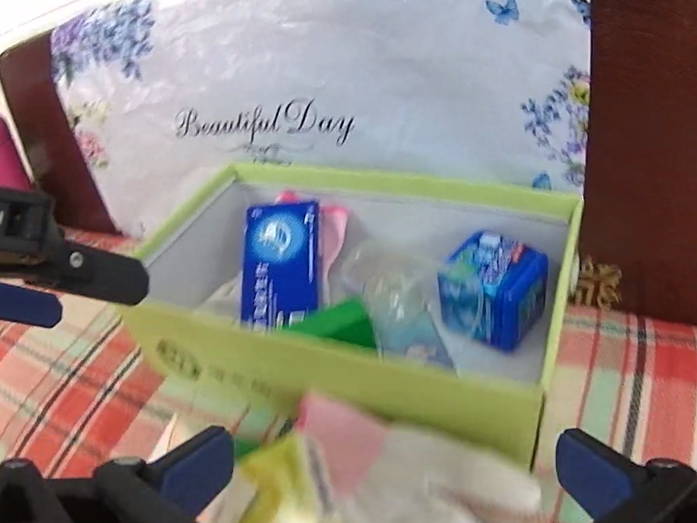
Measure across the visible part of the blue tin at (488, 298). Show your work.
Physical size ≈ 6.9 cm
Endpoints: (471, 338), (514, 239)
Size in the image = √((514 − 471)² + (338 − 239)²) = 108 px
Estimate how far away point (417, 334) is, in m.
0.314
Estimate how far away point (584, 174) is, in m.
0.294
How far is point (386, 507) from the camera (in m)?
0.225
